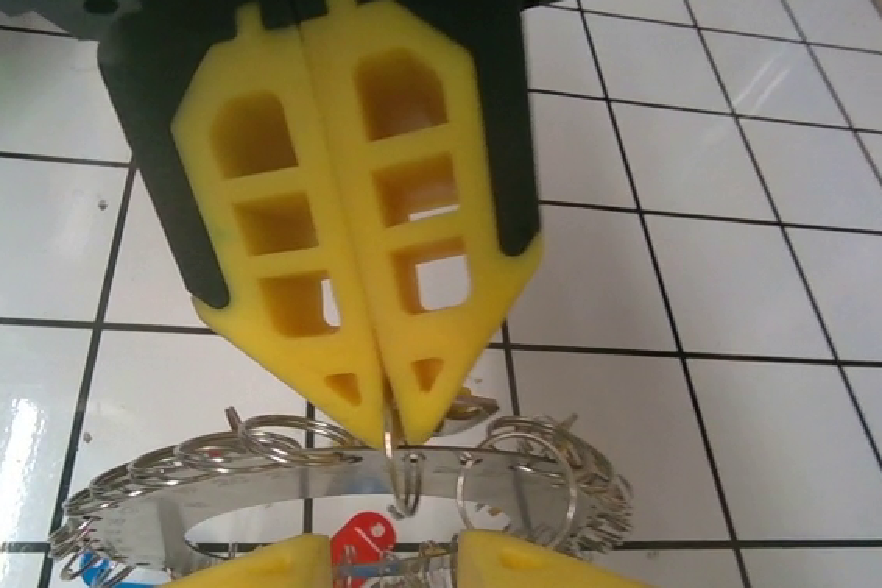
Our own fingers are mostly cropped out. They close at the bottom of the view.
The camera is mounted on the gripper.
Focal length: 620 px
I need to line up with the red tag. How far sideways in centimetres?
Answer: 0.9 centimeters left to line up with the red tag.
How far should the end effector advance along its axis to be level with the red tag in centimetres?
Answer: About 12.7 centimeters.
